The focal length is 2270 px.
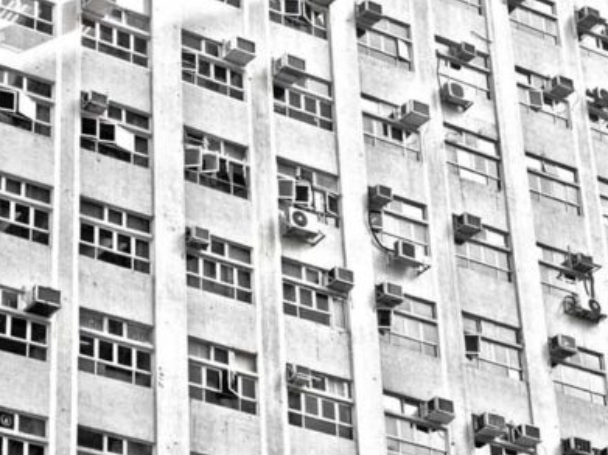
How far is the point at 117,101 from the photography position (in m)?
44.8

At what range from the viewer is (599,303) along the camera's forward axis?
49.5m

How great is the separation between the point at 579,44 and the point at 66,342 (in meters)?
17.8

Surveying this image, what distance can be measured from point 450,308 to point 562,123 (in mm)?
7120

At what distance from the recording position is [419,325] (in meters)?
46.5

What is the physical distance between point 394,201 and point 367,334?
3.58 metres

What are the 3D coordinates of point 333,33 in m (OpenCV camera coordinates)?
(0.64, -4.21, 49.34)

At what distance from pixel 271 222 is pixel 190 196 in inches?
73.0

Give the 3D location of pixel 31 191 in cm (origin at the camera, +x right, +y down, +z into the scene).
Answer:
(-512, -67, 4267)

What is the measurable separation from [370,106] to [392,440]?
26.2 ft

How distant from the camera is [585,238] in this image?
1987 inches

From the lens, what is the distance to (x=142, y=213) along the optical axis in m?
43.7

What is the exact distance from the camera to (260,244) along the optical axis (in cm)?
4509

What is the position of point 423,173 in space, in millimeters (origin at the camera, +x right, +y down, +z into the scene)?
(2559, -1163, 48702)

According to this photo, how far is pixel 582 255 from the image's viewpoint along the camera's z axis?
49.7 metres

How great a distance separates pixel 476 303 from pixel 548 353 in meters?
1.89

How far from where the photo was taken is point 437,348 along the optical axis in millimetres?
46475

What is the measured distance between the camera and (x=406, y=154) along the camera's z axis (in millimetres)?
48759
